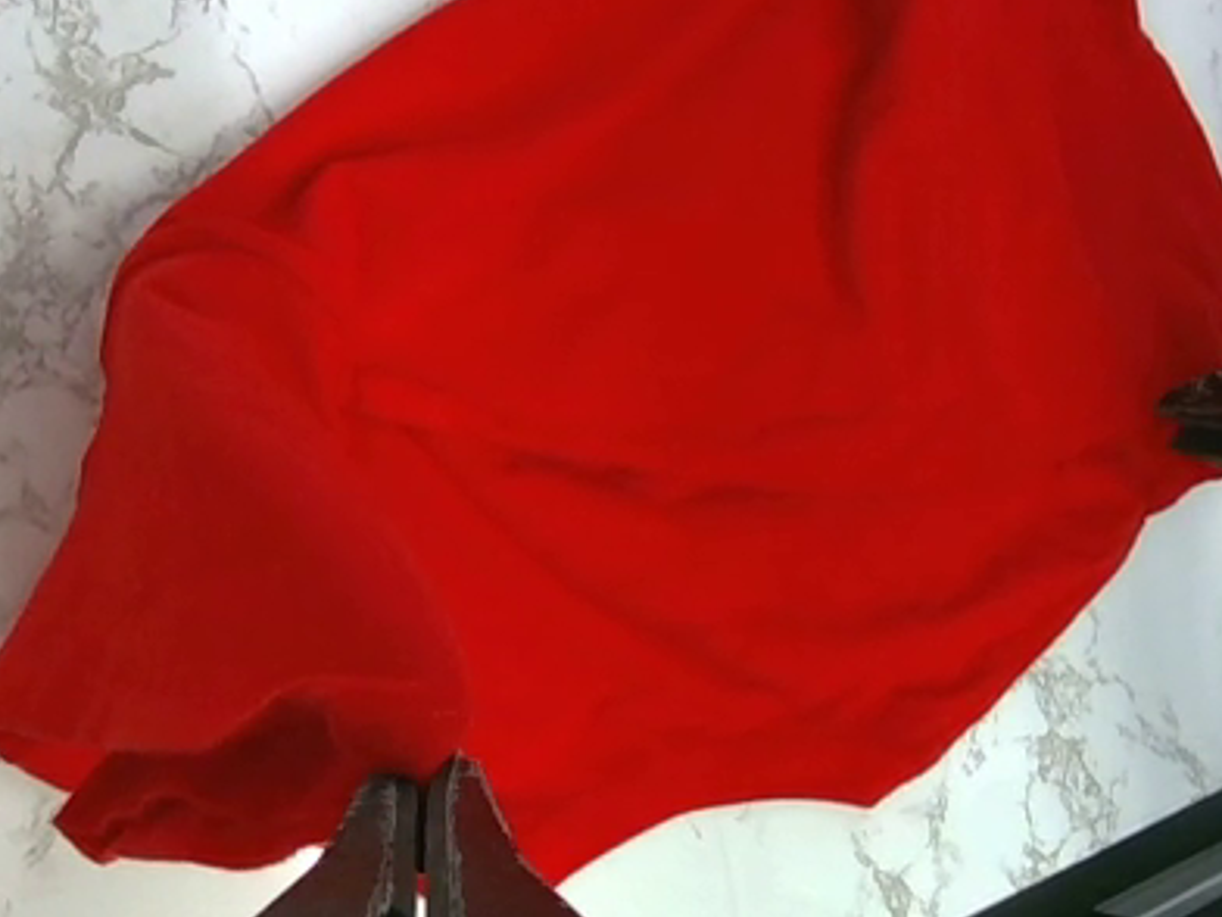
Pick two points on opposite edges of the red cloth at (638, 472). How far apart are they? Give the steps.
Real size ≈ 28.8 cm
Edge pixels: (384, 52), (836, 799)
Size in the image = √((836 - 384)² + (799 - 52)²) = 873 px
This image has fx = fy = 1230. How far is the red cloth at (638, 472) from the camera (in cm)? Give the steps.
Depth = focal length × real size / size in the image = 1230 × 28.8 / 873 = 40.6 cm
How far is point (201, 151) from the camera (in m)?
0.332
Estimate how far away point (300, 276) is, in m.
0.319
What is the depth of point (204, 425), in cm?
21.5
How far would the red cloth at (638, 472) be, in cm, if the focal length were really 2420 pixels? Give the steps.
Depth = focal length × real size / size in the image = 2420 × 28.8 / 873 = 79.8 cm
